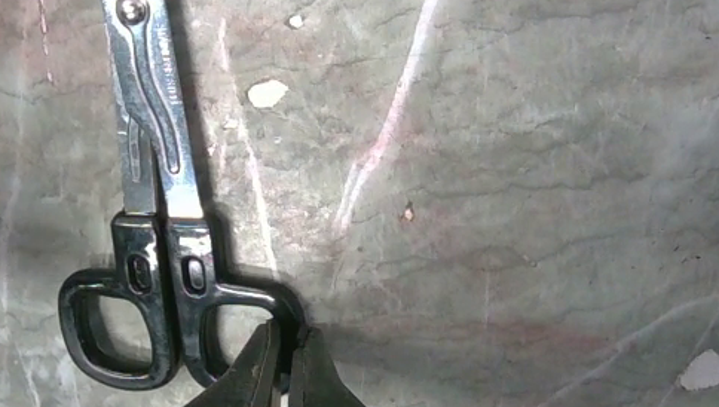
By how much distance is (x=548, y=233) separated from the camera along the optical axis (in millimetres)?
131

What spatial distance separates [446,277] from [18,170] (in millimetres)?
104

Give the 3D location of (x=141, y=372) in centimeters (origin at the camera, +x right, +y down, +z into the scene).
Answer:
(-5.7, 4.4, 16.1)

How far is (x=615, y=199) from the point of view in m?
0.13

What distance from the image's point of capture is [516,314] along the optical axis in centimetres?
13.8

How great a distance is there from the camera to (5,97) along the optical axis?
145 millimetres

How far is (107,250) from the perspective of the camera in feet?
0.50

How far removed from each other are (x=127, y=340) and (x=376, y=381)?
0.214ft

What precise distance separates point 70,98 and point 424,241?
0.08 meters

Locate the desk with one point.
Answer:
[596, 129]

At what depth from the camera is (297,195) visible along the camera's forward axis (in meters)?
0.14

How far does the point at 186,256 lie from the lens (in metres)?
0.14

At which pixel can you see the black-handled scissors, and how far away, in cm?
(156, 159), 13.9 cm

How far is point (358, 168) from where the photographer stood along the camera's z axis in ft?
0.44

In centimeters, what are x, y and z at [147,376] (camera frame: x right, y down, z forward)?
(-5.4, 4.4, 15.8)

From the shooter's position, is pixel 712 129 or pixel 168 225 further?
pixel 168 225

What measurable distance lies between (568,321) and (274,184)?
68 millimetres

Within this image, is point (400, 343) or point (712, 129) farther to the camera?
point (400, 343)
